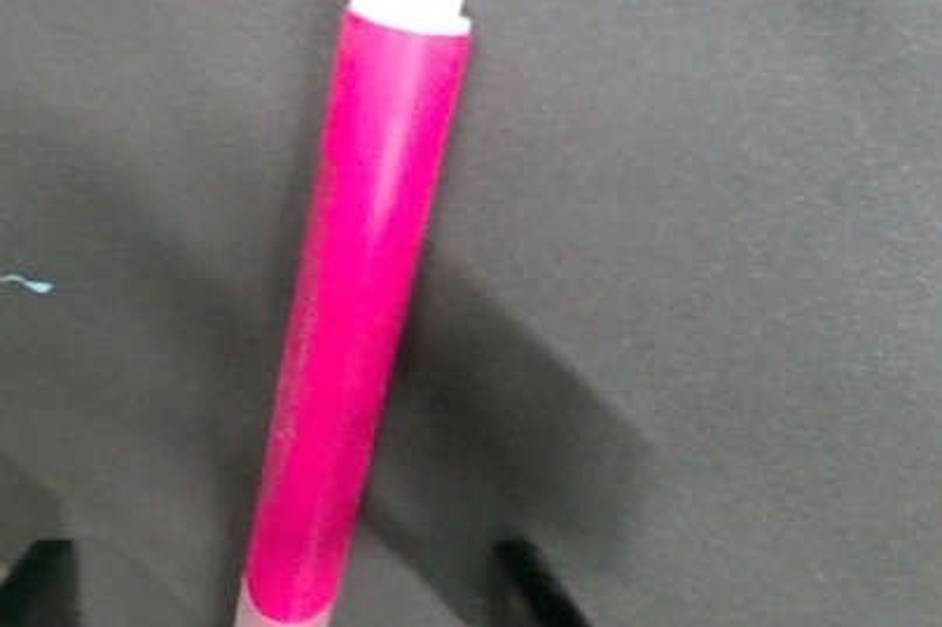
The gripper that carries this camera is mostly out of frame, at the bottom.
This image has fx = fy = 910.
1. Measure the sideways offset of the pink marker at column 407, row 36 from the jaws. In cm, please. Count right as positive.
1.8
